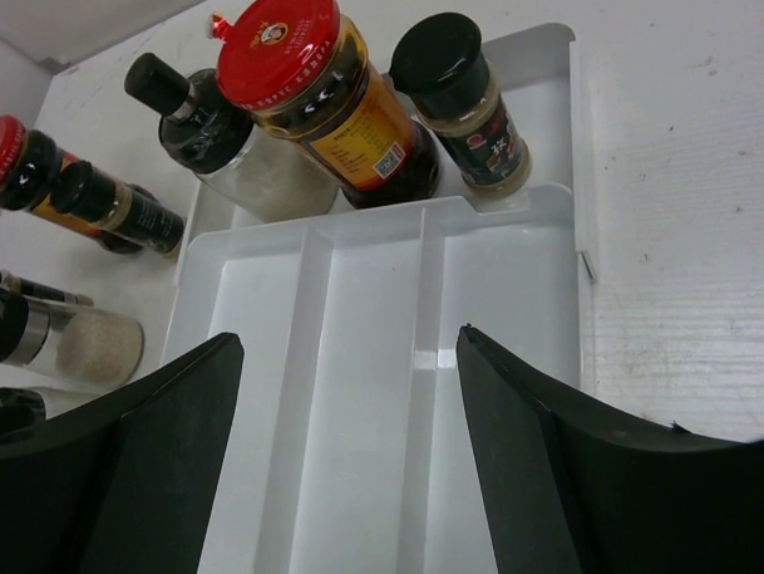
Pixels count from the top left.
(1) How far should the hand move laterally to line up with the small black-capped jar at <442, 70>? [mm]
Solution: right by 38
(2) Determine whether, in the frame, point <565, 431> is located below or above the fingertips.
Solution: below
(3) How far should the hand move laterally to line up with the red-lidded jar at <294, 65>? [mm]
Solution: left by 24
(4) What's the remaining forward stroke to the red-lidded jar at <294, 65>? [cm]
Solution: 11.8
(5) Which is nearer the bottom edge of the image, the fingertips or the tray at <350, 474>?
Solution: the tray at <350, 474>
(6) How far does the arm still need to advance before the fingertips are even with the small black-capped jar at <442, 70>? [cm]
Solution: 11.6
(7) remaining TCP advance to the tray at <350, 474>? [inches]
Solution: 0.5
